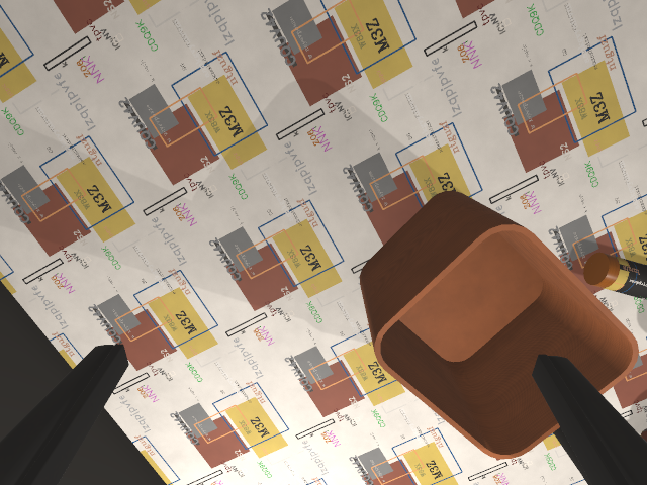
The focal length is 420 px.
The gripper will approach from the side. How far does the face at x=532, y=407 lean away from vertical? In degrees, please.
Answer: 0°
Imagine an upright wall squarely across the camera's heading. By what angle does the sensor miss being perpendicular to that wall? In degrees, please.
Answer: 16°
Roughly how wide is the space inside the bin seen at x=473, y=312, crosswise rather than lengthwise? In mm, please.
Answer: 184mm
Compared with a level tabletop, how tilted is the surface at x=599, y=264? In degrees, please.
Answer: 90°
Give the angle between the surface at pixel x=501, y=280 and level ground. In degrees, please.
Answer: 0°
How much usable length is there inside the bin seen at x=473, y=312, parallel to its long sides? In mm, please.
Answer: 211mm
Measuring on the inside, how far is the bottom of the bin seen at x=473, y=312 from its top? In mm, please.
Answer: 183mm
